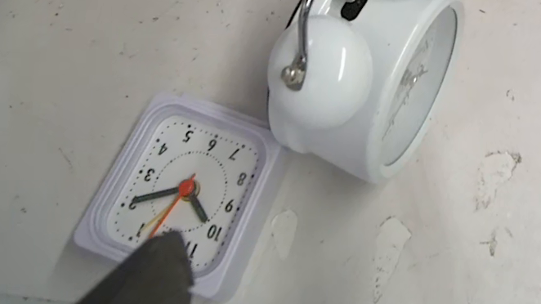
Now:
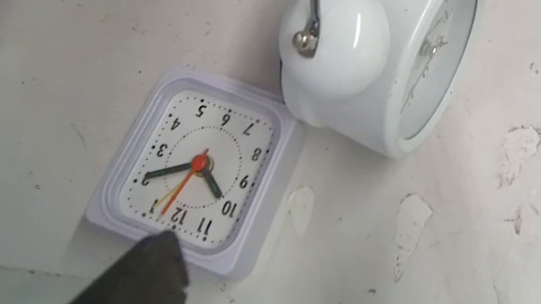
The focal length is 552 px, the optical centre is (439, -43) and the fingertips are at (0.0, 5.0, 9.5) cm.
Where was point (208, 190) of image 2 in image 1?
[195, 214]
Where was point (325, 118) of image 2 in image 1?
[309, 145]
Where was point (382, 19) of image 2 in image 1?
[365, 53]
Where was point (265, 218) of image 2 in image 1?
[249, 241]
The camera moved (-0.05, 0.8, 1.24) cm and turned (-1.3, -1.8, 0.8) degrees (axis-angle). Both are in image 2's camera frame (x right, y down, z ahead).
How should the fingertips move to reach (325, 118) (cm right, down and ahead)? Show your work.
Match in image 1: (309, 145)
Lens distortion: small, but non-square pixels can throw off triangulation
Depth by eye: about 19.6 cm
Right of the camera: about -4.1 cm
Down from the camera: about 5.4 cm
Offset = (right, down, depth) - fingertips = (-4.1, 5.4, 19.6) - (0.0, 5.0, 9.5) = (-4.1, 0.4, 10.1) cm
Between the fingers? no
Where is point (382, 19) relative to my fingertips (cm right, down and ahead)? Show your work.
Match in image 1: (365, 53)
Lens distortion: small, but non-square pixels can throw off triangulation
Depth by eye: about 17.7 cm
Right of the camera = (x - centre x) * depth / focal length = (382 - 439) * 17.7 / 552 = -1.8 cm
Down from the camera = (y - centre y) * depth / focal length = (19 - (-43)) * 17.7 / 552 = 2.0 cm
Offset = (right, down, depth) - fingertips = (-1.8, 2.0, 17.7) - (0.0, 5.0, 9.5) = (-1.8, -3.0, 8.2) cm
Between the fingers? no
